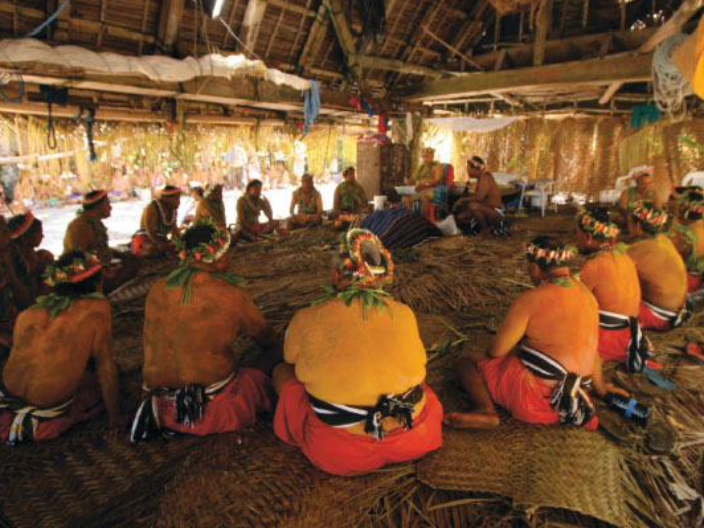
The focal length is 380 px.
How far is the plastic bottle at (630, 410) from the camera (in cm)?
225.6
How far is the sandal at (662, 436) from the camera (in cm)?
207.0
